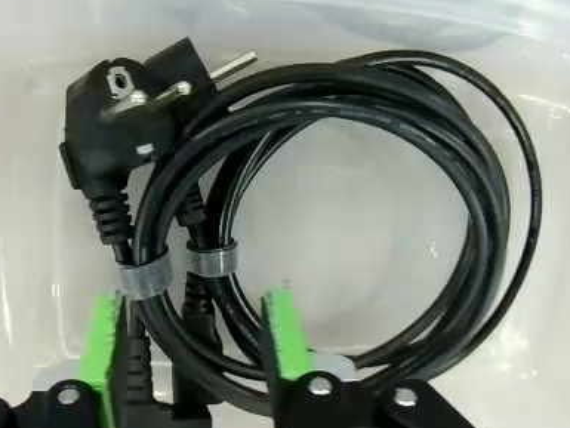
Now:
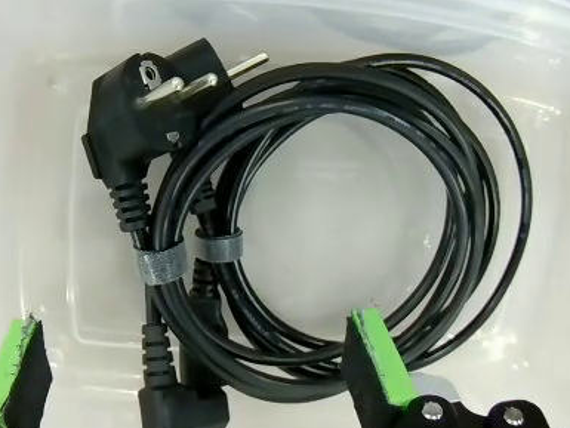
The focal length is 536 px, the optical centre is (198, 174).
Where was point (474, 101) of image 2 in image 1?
[483, 100]
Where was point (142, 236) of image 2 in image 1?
[123, 249]
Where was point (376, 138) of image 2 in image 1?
[380, 140]
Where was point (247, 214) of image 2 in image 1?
[243, 221]
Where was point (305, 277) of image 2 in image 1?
[305, 287]
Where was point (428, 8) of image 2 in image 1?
[437, 3]
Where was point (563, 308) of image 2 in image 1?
out of view
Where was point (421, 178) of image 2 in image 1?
[427, 181]
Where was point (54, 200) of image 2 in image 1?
[38, 210]
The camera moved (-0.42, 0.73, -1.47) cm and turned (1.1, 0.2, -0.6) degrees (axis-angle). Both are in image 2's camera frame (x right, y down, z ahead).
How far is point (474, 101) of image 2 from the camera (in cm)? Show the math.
In image 1: (483, 100)
Lens distortion: too large to triangulate
Depth by eye ≈ 24.2 cm
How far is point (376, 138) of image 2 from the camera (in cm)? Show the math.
In image 1: (380, 140)
Lens distortion: too large to triangulate
Depth by eye ≈ 24.8 cm
